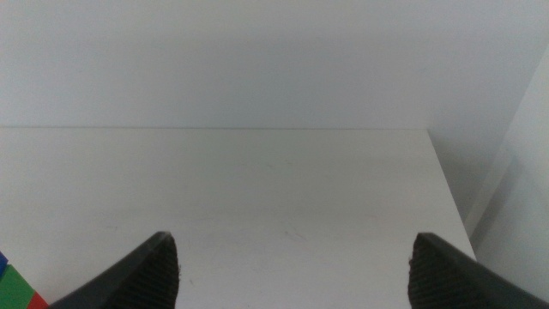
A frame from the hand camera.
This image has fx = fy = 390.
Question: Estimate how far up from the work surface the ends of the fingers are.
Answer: 12.2 inches

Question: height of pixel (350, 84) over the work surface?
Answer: 3.3 inches

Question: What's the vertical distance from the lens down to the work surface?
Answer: 16.3 inches

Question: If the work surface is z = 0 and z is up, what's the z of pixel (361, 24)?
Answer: 7.0 inches

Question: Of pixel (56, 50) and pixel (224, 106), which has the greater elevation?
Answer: Pixel (56, 50)

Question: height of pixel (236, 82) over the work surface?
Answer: 3.5 inches

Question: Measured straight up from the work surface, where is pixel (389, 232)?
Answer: 0.0 inches

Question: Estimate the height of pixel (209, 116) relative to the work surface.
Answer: 0.9 inches

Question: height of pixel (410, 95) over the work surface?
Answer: 2.4 inches

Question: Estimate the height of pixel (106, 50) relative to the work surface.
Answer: 5.7 inches

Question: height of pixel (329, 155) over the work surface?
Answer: 0.0 inches

